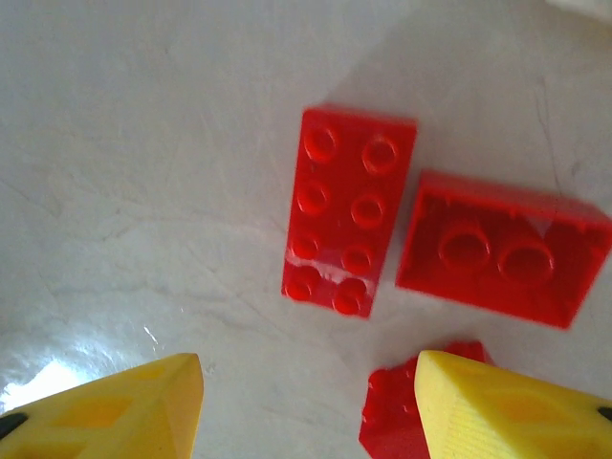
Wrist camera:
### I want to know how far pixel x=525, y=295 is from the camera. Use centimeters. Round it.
Its depth is about 10 centimeters.

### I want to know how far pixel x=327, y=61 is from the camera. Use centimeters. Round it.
Its depth is about 11 centimeters.

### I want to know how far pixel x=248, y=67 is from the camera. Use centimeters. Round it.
Its depth is about 12 centimeters.

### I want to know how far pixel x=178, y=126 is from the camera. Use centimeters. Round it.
Its depth is about 14 centimeters.

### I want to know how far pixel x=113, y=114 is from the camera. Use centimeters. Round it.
Its depth is about 14 centimeters.

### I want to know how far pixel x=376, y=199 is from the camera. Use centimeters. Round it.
Its depth is about 10 centimeters.

